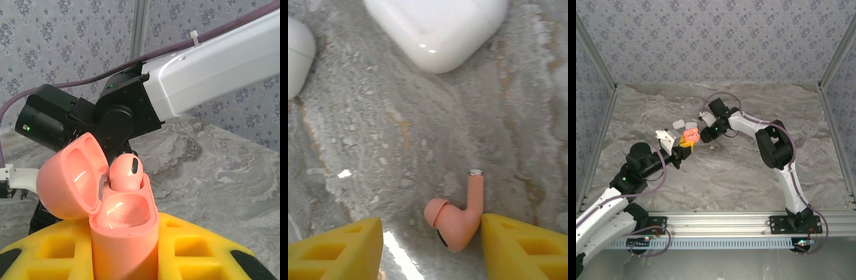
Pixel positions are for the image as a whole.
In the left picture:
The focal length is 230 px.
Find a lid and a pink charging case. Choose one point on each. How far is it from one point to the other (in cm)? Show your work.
Lid: pixel (71, 181), depth ≈ 6.5 cm
Pink charging case: pixel (121, 233), depth ≈ 6.1 cm
Gap in the image plane ≈ 1.9 cm
Depth gap = 6.5 - 6.1 = 0.4 cm
Straight-line distance = sqrt(gap in the image plane^2 + depth gap^2) = sqrt(1.9^2 + 0.4^2) = 1.9 cm
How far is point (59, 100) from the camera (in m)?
0.267
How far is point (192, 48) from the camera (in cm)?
22.0
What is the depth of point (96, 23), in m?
0.718
